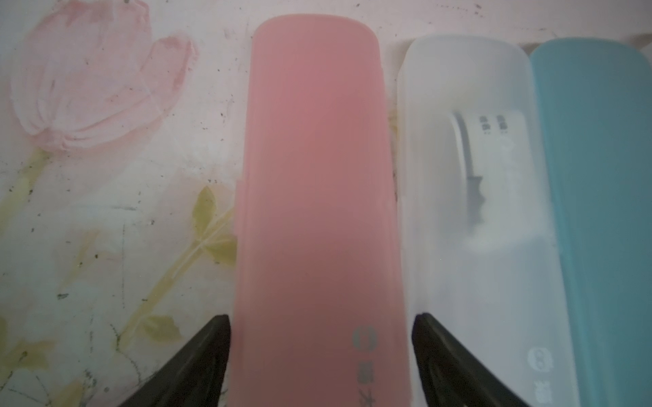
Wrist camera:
Figure out the three-component gripper-frame offset to the pink case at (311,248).
Answer:
0 inches left / 1 inch up / 1 inch forward.
